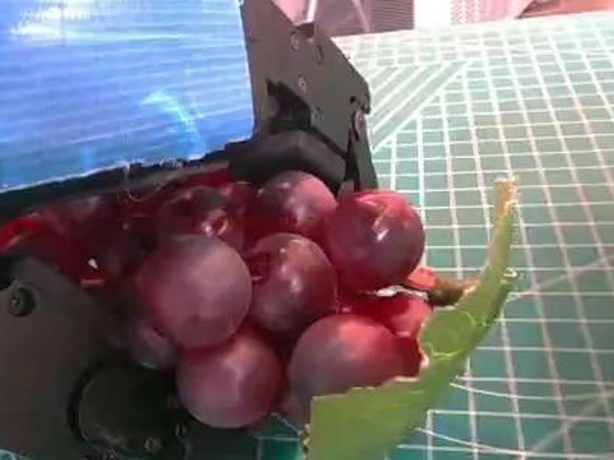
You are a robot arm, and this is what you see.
Compared with the grapes seen at (x=266, y=289), pixel (x=595, y=87) is farther from the lens by 15.0 centimeters.
Weighing pixel (x=93, y=354) against pixel (x=610, y=214) for camera distance, the nearer is pixel (x=93, y=354).
In this photo, of pixel (x=111, y=416) and pixel (x=421, y=146), the more distant one is pixel (x=421, y=146).
The photo places pixel (x=484, y=390) at a depth of 14.4 centimeters.
The depth of pixel (x=221, y=413) is 9.5 centimeters.
